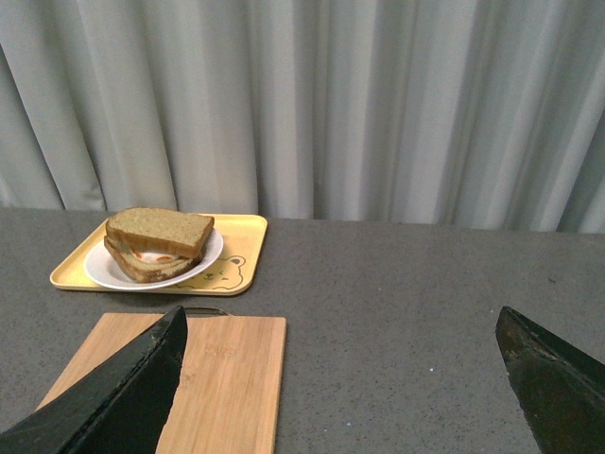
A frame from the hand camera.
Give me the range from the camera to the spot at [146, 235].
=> 54.3 centimeters
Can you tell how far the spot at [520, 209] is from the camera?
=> 71.9 centimeters
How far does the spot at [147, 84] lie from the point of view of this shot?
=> 62.0 centimeters
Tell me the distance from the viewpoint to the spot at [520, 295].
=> 53.3 centimeters
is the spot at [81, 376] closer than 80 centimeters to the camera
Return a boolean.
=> true
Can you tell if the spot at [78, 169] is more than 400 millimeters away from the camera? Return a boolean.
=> true
